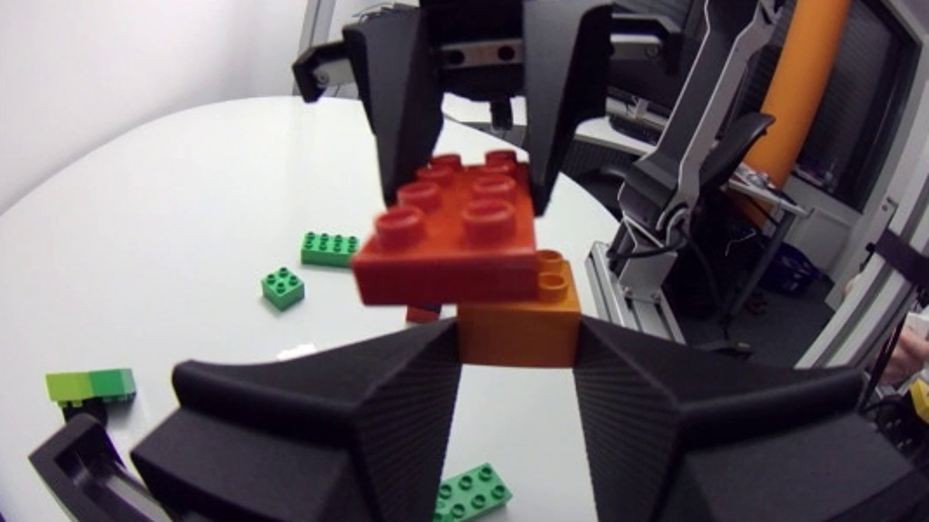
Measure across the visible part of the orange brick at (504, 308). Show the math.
Actual span ≈ 3.1 cm
Edges: (458, 308), (580, 308)
Span in pixels = 580 - 458 = 122 px
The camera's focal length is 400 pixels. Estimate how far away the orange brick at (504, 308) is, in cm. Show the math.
Depth = focal length × actual span / span in pixels = 400 × 3.1 / 122 = 10.2 cm
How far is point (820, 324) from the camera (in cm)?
206.3
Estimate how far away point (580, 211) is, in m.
0.699
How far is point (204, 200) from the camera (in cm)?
40.0
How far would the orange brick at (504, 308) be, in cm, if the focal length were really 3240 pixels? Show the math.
Depth = focal length × actual span / span in pixels = 3240 × 3.1 / 122 = 82.3 cm
